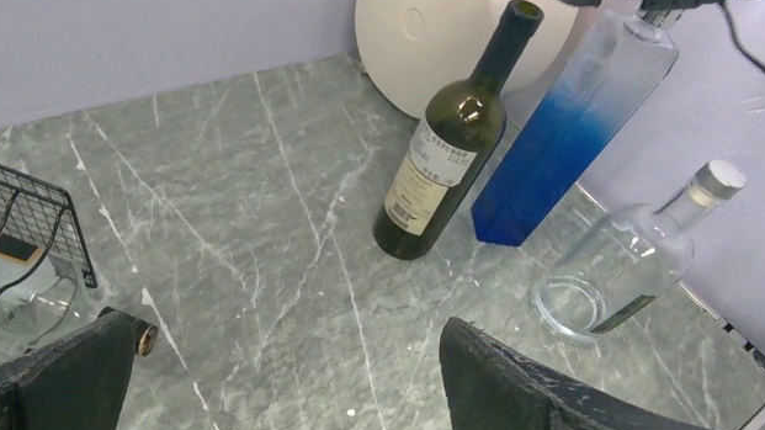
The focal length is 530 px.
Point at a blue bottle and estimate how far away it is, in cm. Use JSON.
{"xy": [625, 56], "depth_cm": 45.0}
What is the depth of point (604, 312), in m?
0.55
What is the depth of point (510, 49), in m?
0.42
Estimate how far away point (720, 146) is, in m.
0.64
